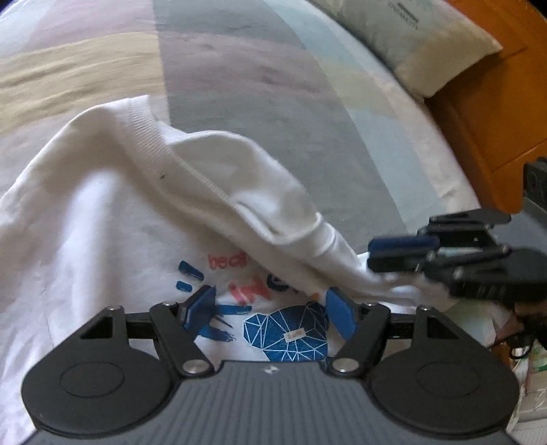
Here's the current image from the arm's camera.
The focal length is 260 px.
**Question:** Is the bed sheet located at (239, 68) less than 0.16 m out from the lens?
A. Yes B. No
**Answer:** B. No

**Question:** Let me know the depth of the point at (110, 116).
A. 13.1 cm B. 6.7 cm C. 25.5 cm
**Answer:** A. 13.1 cm

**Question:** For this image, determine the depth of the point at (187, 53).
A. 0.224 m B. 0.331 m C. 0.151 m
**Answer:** A. 0.224 m

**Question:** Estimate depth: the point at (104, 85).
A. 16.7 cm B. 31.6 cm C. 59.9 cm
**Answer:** A. 16.7 cm

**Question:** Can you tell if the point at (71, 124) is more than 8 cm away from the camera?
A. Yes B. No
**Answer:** A. Yes

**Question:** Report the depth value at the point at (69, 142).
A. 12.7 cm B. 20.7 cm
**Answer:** A. 12.7 cm

